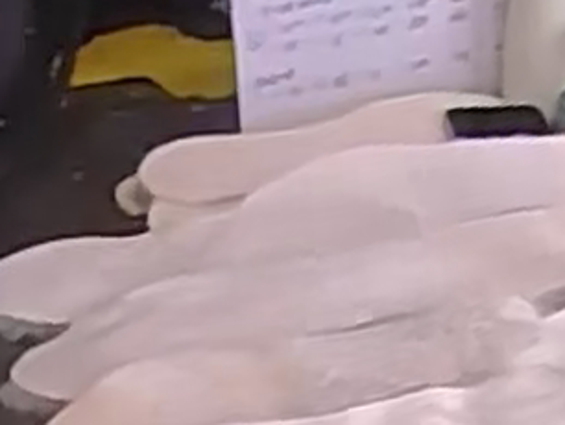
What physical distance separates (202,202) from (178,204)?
0.67 inches

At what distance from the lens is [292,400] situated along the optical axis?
71.0cm

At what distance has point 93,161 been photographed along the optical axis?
1.064 metres

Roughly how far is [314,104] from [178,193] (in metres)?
0.168

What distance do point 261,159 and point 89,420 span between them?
10.85 inches

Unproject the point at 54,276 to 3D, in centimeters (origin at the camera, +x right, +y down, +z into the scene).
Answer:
(-13.7, 3.8, 84.7)

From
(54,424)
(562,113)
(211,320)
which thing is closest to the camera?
(54,424)

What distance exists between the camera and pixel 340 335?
2.547 feet

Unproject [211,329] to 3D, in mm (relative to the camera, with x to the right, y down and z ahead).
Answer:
(-40, 66, 793)

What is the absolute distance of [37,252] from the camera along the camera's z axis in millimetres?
868

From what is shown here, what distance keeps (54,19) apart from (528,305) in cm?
63.6

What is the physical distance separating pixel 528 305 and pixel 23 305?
0.966ft

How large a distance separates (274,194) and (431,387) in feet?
0.744

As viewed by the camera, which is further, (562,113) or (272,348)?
(562,113)

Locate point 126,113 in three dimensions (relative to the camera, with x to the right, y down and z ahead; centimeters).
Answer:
(-12.6, -8.0, 113.7)

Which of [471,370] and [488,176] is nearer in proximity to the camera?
[471,370]

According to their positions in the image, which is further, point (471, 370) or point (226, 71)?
point (226, 71)

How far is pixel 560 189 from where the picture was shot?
90.3cm

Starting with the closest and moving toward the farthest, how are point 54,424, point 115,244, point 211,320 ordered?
point 54,424, point 211,320, point 115,244

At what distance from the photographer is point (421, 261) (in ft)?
2.719

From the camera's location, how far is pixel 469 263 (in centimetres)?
83.9

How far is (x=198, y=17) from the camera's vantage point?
1289 millimetres

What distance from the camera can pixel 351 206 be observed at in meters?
0.881
